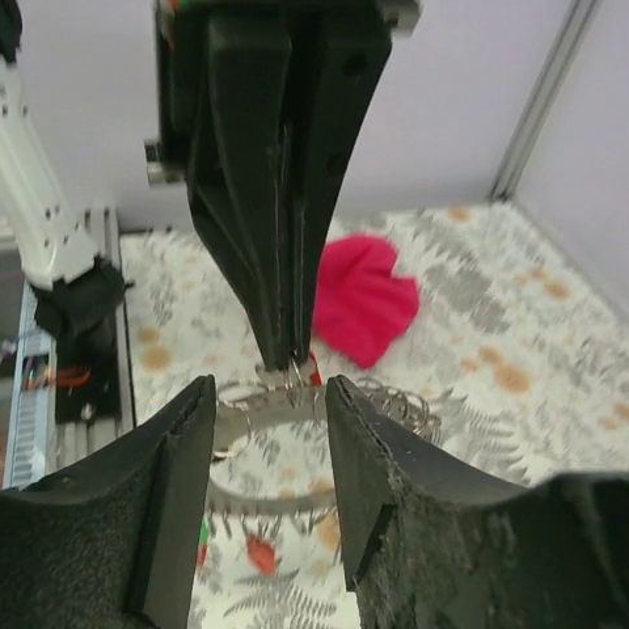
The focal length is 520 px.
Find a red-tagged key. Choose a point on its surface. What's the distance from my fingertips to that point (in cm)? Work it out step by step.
Where the fingertips would meet: pixel (272, 384), depth ≈ 14.9 cm
Red-tagged key: pixel (261, 552), depth ≈ 48.4 cm
Ahead = object depth - fingertip depth = 48.4 - 14.9 = 33.5 cm
Right of the fingertips ≈ -1.2 cm
Down from the fingertips ≈ 20.1 cm
Distance = √(ahead² + right² + down²) = √(33.5² + (-1.2)² + 20.1²) = 39.1 cm
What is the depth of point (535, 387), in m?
0.65
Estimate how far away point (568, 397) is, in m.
0.64
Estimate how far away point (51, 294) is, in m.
0.50
